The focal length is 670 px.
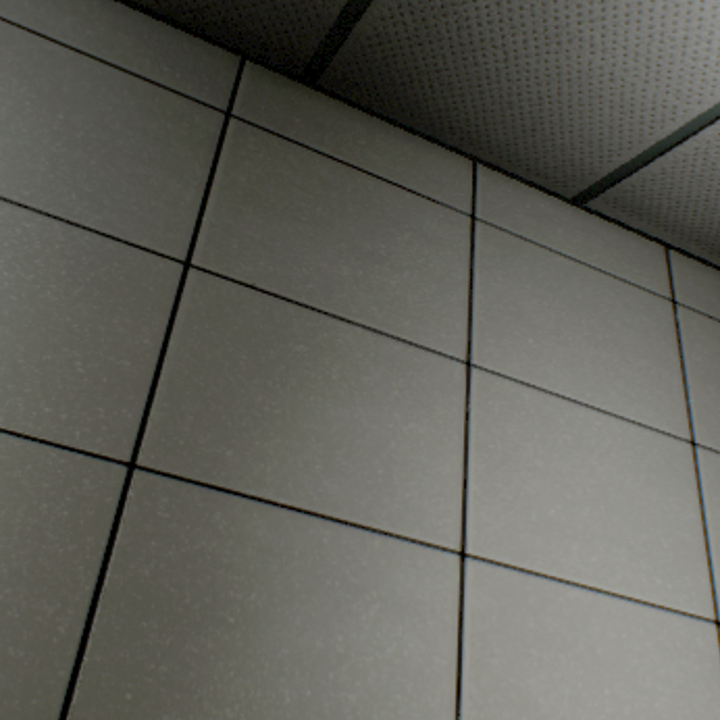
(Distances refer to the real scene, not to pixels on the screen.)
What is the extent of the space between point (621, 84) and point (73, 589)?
1786mm

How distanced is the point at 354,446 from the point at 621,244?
1.31m

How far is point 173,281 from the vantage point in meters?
1.52

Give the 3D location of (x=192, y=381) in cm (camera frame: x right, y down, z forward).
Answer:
(-38, 4, 147)

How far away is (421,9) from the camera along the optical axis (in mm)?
1621

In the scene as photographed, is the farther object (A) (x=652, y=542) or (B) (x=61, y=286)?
(A) (x=652, y=542)

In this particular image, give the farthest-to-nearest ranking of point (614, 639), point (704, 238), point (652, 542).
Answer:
point (704, 238) > point (652, 542) > point (614, 639)

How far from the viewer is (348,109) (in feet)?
6.44

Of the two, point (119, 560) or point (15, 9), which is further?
point (15, 9)

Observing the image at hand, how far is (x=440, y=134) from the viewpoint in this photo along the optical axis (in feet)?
6.68

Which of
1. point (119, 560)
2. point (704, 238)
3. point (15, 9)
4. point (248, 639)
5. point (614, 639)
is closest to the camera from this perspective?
point (119, 560)

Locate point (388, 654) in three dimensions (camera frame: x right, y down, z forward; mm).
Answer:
(43, 611, 1535)

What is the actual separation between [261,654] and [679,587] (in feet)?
3.96

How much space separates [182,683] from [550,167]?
1743 mm

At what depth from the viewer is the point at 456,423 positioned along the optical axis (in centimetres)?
181

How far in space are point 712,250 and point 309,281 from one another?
156 centimetres

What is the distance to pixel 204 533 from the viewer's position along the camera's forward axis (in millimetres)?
1400

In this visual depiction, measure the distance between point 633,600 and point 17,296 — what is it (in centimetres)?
169

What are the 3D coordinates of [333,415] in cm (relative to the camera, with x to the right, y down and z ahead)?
(-7, 12, 163)

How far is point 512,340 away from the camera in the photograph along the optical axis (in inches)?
78.7

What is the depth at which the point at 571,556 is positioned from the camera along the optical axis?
1865 millimetres

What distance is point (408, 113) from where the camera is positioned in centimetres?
196
